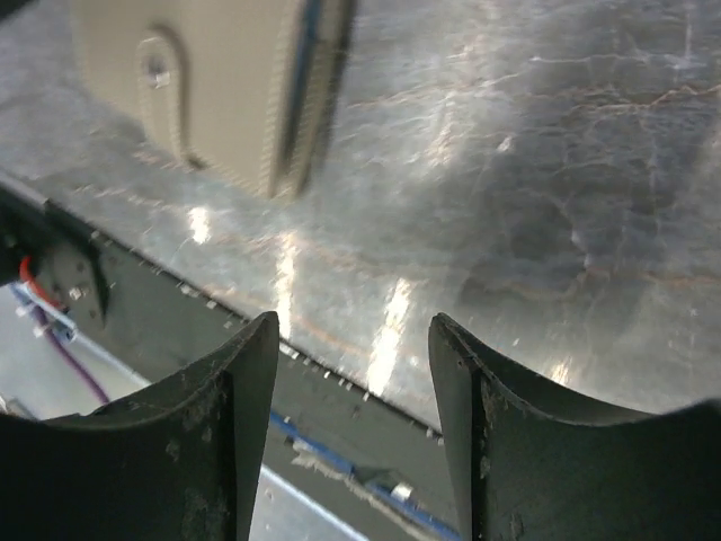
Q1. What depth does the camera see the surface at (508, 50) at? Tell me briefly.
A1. Relative to the camera, the surface at (508, 50) sits at a depth of 11.1 cm.

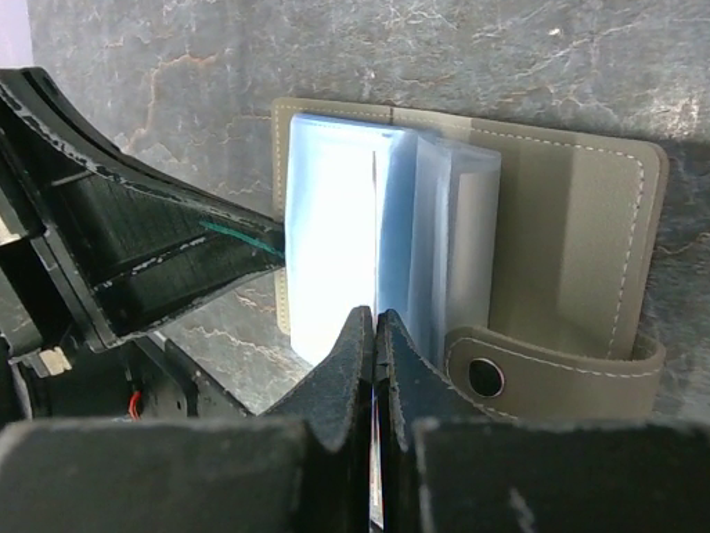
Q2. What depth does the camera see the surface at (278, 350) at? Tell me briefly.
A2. Relative to the camera, the surface at (278, 350) sits at a depth of 27.0 cm.

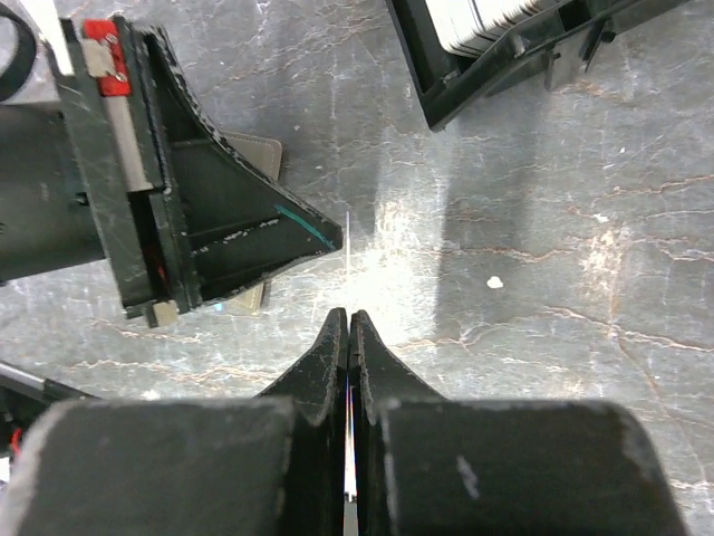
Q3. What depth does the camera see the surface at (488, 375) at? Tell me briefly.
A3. Relative to the camera, the surface at (488, 375) sits at a depth of 22.8 cm.

